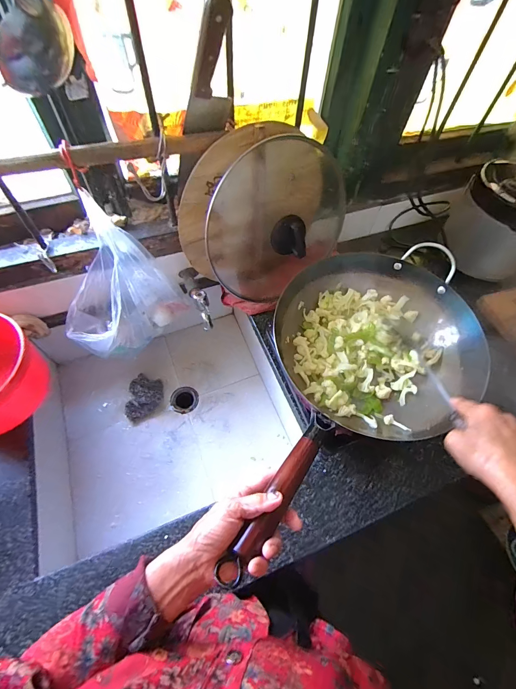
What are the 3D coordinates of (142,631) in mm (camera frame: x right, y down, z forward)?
(-107, 268, 287)

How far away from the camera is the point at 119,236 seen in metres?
0.543

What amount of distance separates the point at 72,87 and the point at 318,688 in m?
0.743

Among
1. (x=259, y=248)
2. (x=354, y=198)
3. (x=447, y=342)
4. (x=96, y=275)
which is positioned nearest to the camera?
(x=447, y=342)

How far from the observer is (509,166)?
0.648 m

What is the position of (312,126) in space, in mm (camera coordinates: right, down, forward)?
(109, -437, 624)

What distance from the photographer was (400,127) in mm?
602

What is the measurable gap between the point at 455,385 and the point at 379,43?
1.805 feet

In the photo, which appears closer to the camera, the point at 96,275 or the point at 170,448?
the point at 96,275

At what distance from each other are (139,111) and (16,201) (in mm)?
248

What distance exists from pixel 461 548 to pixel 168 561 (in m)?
1.078

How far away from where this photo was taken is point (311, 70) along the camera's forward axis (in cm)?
54.6

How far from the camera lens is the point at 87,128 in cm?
50.1

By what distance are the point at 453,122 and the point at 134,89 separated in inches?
26.74

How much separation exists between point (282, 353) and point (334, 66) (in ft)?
1.634

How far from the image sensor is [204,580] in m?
0.306

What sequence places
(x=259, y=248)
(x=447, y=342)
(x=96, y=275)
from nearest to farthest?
1. (x=447, y=342)
2. (x=96, y=275)
3. (x=259, y=248)

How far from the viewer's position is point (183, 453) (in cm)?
69.2

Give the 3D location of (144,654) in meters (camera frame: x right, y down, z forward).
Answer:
(-0.104, 0.283, 0.281)

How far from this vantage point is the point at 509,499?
28.0 centimetres

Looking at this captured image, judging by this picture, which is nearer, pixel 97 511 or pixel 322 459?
pixel 322 459

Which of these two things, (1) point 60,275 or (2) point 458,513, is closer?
(1) point 60,275

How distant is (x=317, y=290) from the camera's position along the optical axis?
589mm
